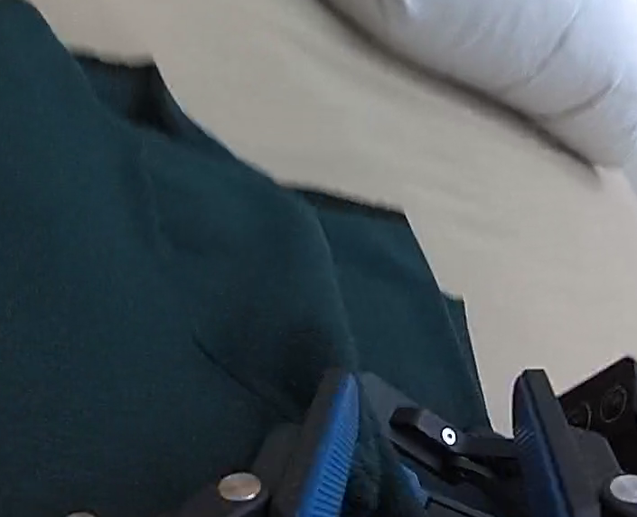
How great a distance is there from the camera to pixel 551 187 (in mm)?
597

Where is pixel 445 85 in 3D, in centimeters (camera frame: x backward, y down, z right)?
(-51.8, -17.2, 12.3)

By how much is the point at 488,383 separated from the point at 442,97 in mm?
285

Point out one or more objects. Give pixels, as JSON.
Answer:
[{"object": "dark green knitted garment", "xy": [89, 265]}]

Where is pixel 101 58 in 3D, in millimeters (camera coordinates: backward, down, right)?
(-246, -95, -111)

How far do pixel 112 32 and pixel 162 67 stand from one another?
1.37 inches

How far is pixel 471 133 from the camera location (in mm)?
507

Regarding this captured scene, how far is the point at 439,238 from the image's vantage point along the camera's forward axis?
390 millimetres

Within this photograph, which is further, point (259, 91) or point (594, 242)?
point (594, 242)

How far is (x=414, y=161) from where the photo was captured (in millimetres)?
416

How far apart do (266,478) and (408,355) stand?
22.0 centimetres

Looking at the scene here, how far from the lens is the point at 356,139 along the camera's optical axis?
0.377 m

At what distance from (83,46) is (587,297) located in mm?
520

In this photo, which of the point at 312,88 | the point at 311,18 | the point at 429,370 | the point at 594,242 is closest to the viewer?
the point at 429,370

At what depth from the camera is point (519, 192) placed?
1.721 feet

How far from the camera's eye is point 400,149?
16.20 inches

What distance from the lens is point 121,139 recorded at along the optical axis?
21.7 cm

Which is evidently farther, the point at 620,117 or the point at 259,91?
the point at 620,117
